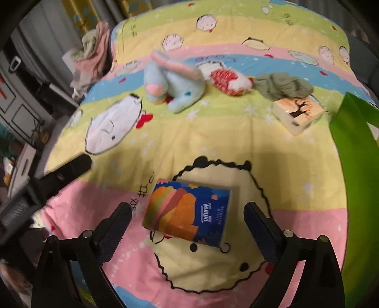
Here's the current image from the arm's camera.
1. At what distance from the camera does the small tree-print pack @ [297, 112] appear?
142 mm.
2. which one closer to camera, point [269, 61] or point [105, 266]?
Point [105, 266].
3. Tell me the distance between the camera and point [232, 274].
101 mm.
4. which is nearer, point [272, 184] or point [217, 269]
Point [217, 269].
5. does point [170, 76] exceed 100 mm in distance from the camera
Yes.
6. Check: point [158, 198] nearer than 93 mm to camera?
No.
